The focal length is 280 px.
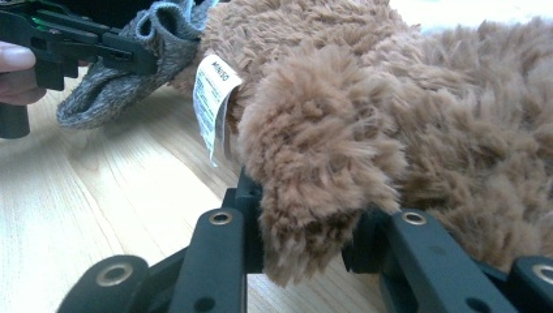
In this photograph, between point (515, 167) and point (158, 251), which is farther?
point (158, 251)

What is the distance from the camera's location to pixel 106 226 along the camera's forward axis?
7.39 inches

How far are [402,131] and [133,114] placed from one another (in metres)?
0.280

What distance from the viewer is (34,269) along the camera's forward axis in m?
0.170

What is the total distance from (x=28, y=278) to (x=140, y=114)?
0.557 feet

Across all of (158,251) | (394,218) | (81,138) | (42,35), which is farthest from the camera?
(81,138)

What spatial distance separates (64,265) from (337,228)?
0.583 feet

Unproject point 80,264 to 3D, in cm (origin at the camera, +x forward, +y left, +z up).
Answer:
(16.9, 11.8, -6.5)

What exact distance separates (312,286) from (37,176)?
0.241 metres

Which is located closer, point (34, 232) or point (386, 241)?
point (386, 241)

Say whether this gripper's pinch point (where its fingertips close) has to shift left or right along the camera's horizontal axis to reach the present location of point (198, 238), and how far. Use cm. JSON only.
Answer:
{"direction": "left", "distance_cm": 2.6}

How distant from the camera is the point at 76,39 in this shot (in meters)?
0.219

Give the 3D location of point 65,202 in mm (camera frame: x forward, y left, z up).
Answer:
(209, 156, -35)

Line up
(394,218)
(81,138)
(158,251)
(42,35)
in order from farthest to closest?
(81,138) > (42,35) > (158,251) > (394,218)

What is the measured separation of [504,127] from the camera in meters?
0.079

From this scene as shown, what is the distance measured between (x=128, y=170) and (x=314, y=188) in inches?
7.86

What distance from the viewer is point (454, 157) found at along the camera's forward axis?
81 mm

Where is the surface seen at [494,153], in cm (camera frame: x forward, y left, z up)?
(7.8, -6.1, 0.1)

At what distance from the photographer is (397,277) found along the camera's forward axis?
0.071 m

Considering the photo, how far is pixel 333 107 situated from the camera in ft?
0.267

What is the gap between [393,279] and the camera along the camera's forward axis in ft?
0.237

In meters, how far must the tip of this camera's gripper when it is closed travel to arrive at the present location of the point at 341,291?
0.071

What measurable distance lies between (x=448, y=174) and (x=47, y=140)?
0.337 m

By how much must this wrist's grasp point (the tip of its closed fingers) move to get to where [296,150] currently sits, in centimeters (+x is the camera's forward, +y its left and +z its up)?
(-3.3, 0.3, 0.8)

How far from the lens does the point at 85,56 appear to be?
0.746 feet

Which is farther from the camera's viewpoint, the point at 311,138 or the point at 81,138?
the point at 81,138

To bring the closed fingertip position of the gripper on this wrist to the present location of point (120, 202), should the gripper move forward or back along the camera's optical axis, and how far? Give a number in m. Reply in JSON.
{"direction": "forward", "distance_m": 0.090}
